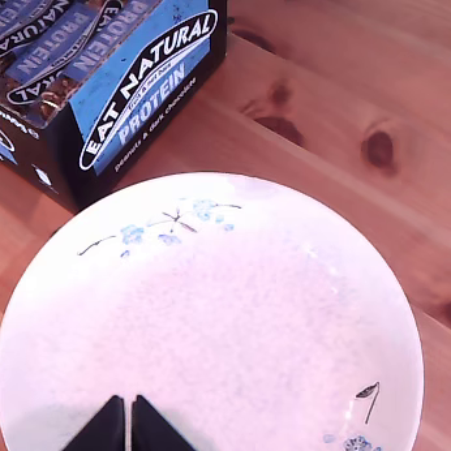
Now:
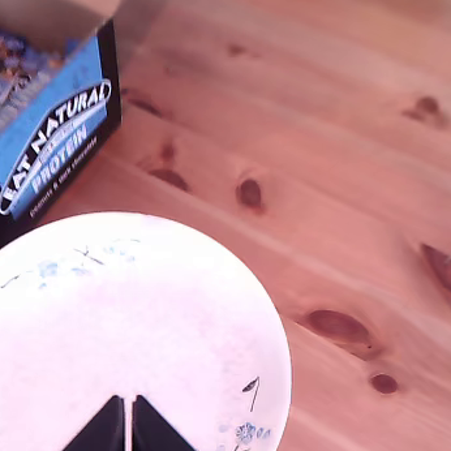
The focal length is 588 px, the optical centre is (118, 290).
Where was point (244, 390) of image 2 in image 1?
[358, 396]
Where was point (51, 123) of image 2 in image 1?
[145, 63]
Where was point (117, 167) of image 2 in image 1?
[218, 112]
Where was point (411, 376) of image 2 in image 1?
out of view
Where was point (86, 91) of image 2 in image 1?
[188, 24]
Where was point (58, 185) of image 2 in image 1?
[148, 134]
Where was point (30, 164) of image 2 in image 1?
[118, 113]
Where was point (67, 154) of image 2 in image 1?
[160, 98]
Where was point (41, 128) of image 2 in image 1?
[132, 70]
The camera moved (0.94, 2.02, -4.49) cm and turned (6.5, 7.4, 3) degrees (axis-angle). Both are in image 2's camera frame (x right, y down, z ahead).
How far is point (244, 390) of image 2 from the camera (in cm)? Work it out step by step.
In image 1: (358, 396)
Lens distortion: small
With the camera's turn undone = (358, 396) rotated by (-6.5, -7.4, -3) degrees = (285, 450)
Disparity in y = 450 - 390 = 60 px
Pixels from centre = 450 - 290 = 160 px
Depth = (focal length * move down - pixels from centre * move ahead) / disparity = (588 * 2.02 - 160 * (-4.49)) / 60 = (1187.76 - (-718.4)) / 60 = 1906.16 / 60 = 31.8 cm
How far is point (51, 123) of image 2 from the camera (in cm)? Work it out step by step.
In image 1: (145, 63)
Lens distortion: small
With the camera's turn undone = (145, 63) rotated by (-6.5, -7.4, -3) degrees = (59, 137)
Disparity in y = 137 - 123 = 14 px
Pixels from centre = 137 - 290 = -153 px
Depth = (focal length * move down - pixels from centre * move ahead) / disparity = (588 * 2.02 - (-153) * (-4.49)) / 14 = (1187.76 - 686.97) / 14 = 500.79 / 14 = 35.8 cm
